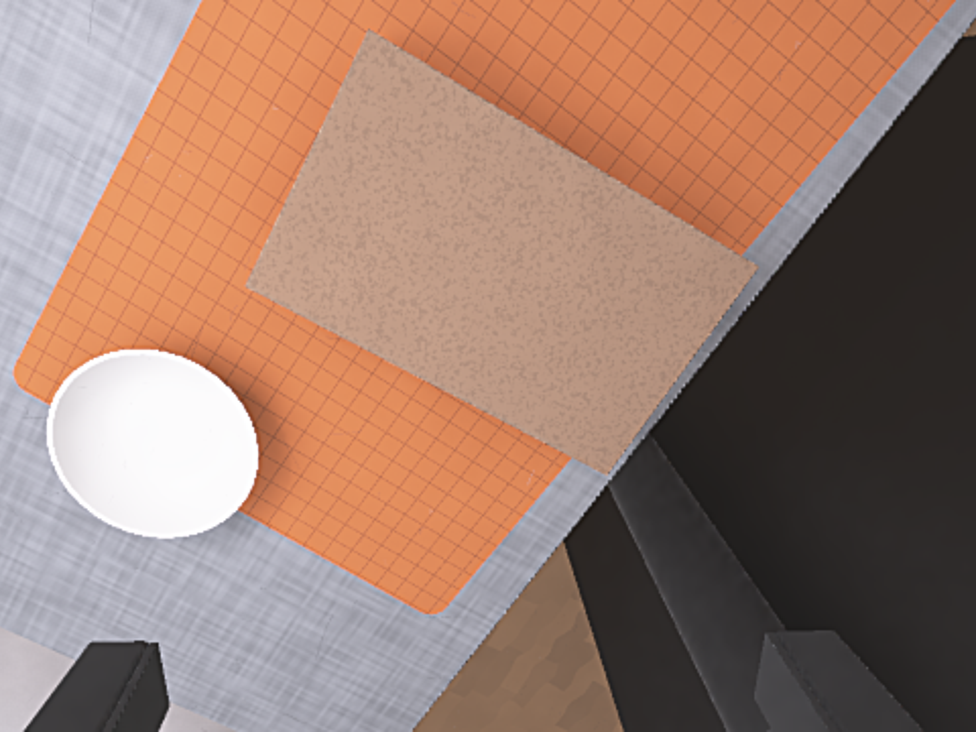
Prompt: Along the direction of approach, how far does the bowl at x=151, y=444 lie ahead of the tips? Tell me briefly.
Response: 0.340 m ahead.

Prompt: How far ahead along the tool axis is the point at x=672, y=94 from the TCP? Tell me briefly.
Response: Something like 0.345 m.

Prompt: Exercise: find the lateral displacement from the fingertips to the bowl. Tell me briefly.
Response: About 0.192 m to the left, I think.

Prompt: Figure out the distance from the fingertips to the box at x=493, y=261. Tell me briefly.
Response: Close to 0.288 m.

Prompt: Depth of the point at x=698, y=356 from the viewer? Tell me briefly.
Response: Close to 0.455 m.

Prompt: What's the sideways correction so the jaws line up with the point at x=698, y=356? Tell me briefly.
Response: Looks like 0.170 m to the right.

